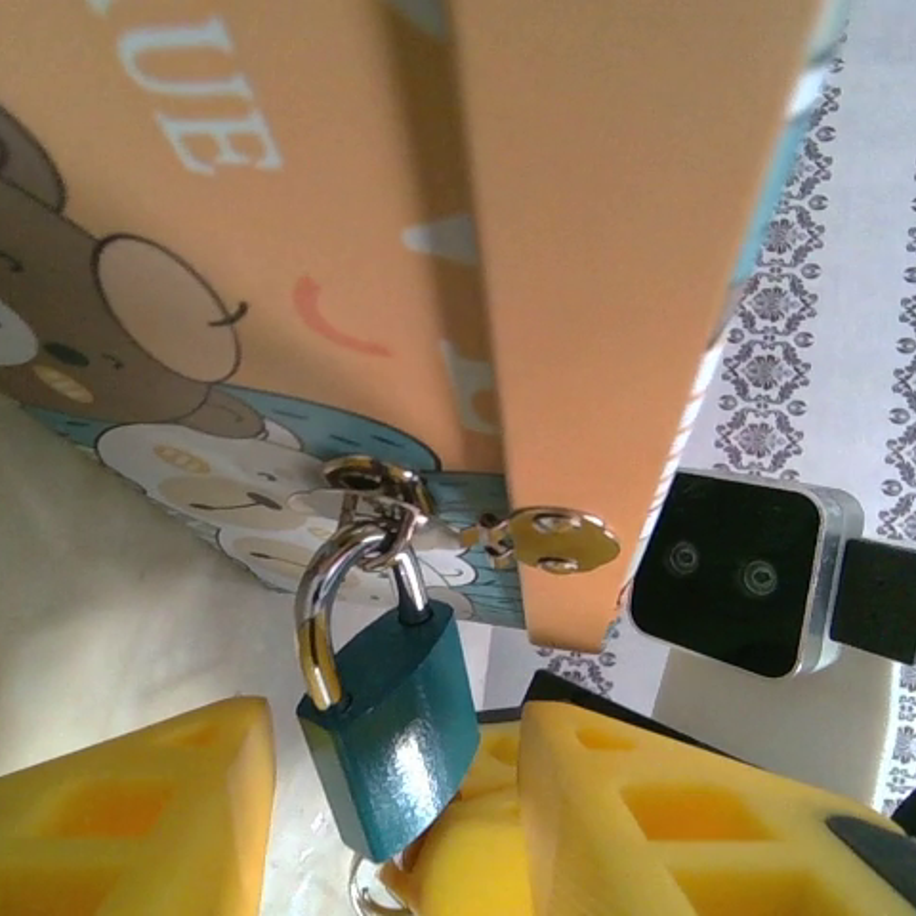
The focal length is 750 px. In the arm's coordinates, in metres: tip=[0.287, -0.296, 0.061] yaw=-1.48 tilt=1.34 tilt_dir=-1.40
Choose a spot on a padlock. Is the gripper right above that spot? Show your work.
Padlock: at (390, 733)
Going straight down, the gripper lands at: (347, 729)
Error right in the picture ≈ 0.001 m
Error up in the picture ≈ 0.000 m
Picture right, in the arm's axes = (cos(yaw), sin(yaw)) = (cos(-1.48), sin(-1.48)) = (0.091, -0.996)
Picture up, in the arm's axes = (-sin(yaw), cos(yaw)) = (0.996, 0.091)
Move = error right * picture right + error up * picture up = 0.001 * (0.091, -0.996) + 0.000 * (0.996, 0.091) = (0.000, -0.001) m
New position = tip + move = (0.287, -0.296) + (0.000, -0.001) = (0.287, -0.297) m
Length of the move = sqrt(0.000^2 + (-0.001)^2) = 0.001 m
Lined up (within 0.02 m)? 0.001 < 0.02, so yes
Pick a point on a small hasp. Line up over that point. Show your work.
Small hasp: at (374, 487)
Going straight down, the gripper lands at: (347, 729)
Error right in the picture ≈ 0.004 m
Error up in the picture ≈ 0.032 m
Picture right, in the arm's axes = (cos(yaw), sin(yaw)) = (cos(-1.48), sin(-1.48)) = (0.091, -0.996)
Picture up, in the arm's axes = (-sin(yaw), cos(yaw)) = (0.996, 0.091)
Move = error right * picture right + error up * picture up = 0.004 * (0.091, -0.996) + 0.032 * (0.996, 0.091) = (0.032, -0.001) m
New position = tip + move = (0.287, -0.296) + (0.032, -0.001) = (0.319, -0.297) m
Length of the move = sqrt(0.032^2 + (-0.001)^2) = 0.032 m
Lined up already (within 0.02 m)? 0.032 >= 0.02, so no
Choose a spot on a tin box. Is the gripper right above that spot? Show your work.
Tin box: at (136, 229)
Going straight down, the gripper lands at: (347, 729)
Error right in the picture ≈ -0.022 m
Error up in the picture ≈ 0.062 m
Picture right, in the arm's axes = (cos(yaw), sin(yaw)) = (cos(-1.48), sin(-1.48)) = (0.091, -0.996)
Picture up, in the arm's axes = (-sin(yaw), cos(yaw)) = (0.996, 0.091)
Move = error right * picture right + error up * picture up = -0.022 * (0.091, -0.996) + 0.062 * (0.996, 0.091) = (0.060, 0.028) m
New position = tip + move = (0.287, -0.296) + (0.060, 0.028) = (0.347, -0.268) m
Length of the move = sqrt(0.060^2 + 0.028^2) = 0.066 m
Lined up (within 0.02 m)? 0.066 >= 0.02, so no
